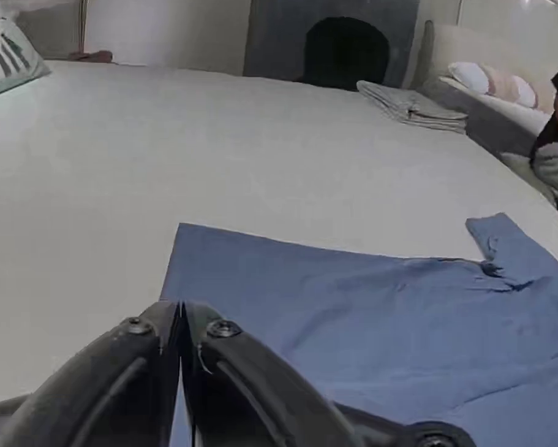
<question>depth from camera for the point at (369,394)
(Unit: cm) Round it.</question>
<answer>29 centimeters.</answer>
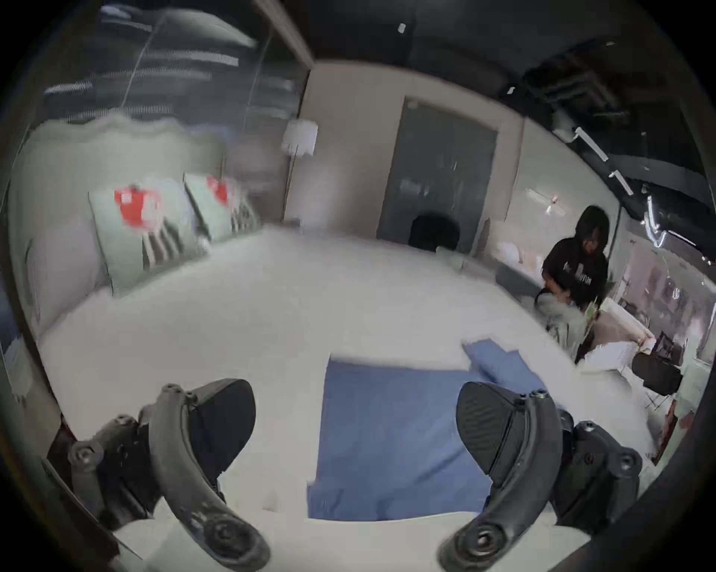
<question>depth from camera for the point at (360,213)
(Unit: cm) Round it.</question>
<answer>275 centimeters.</answer>
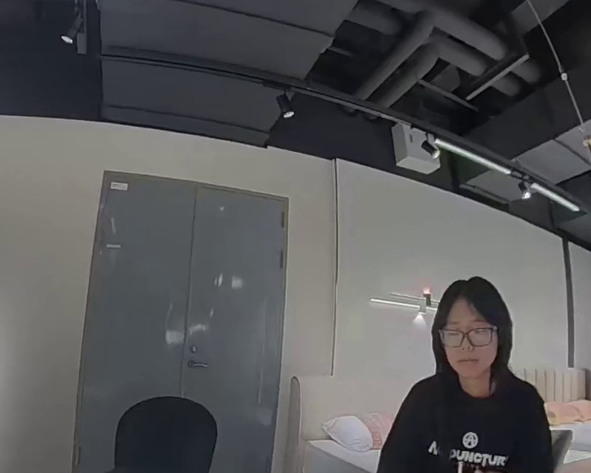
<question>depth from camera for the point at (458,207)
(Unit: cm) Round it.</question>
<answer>417 centimeters.</answer>
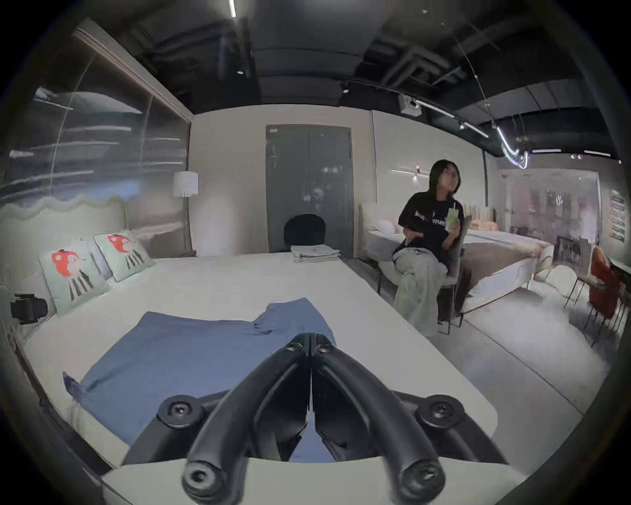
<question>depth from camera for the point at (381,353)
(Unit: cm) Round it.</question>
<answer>39 centimeters.</answer>
